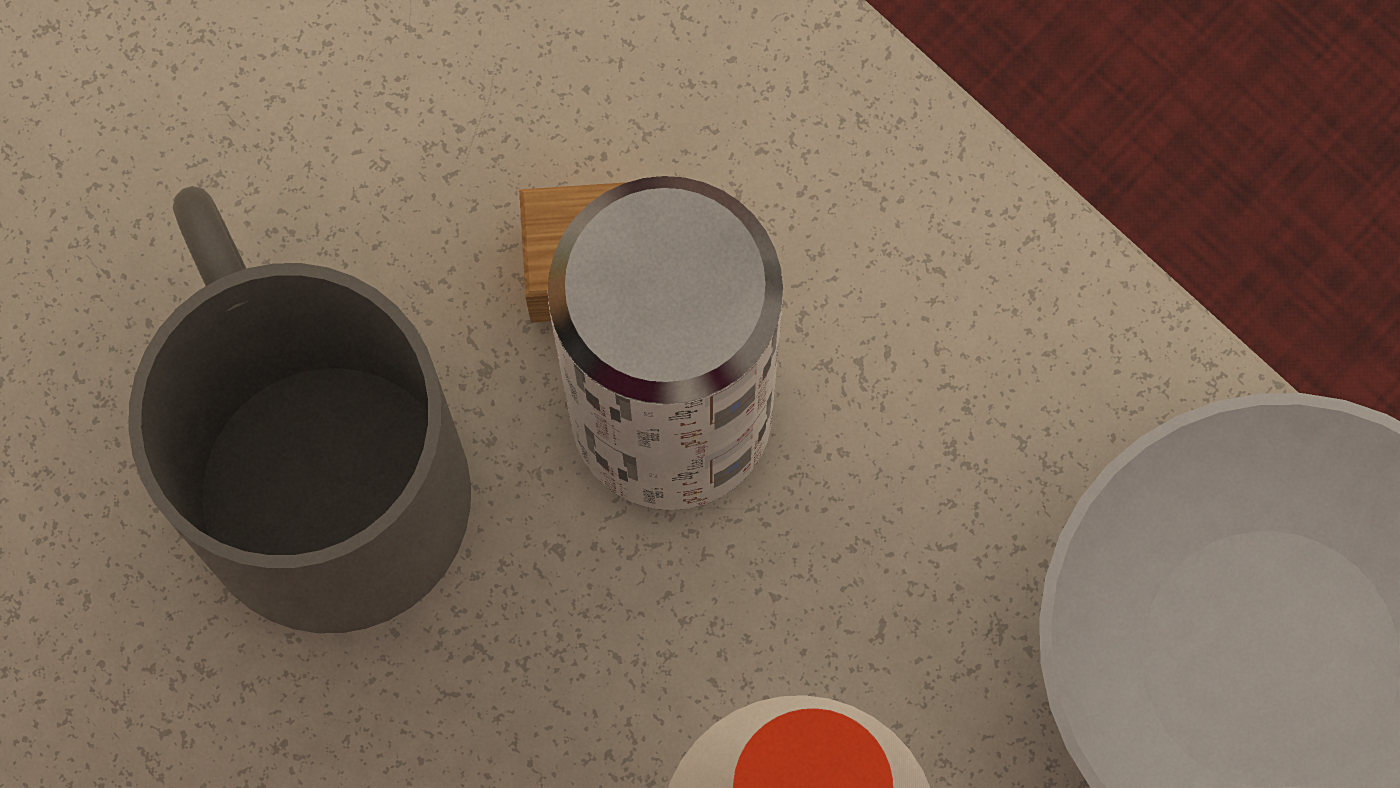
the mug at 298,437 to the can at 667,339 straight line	16.3 centimeters
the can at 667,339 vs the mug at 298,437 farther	the mug
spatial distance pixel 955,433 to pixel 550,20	15.8 centimeters
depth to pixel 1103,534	83.1 centimeters
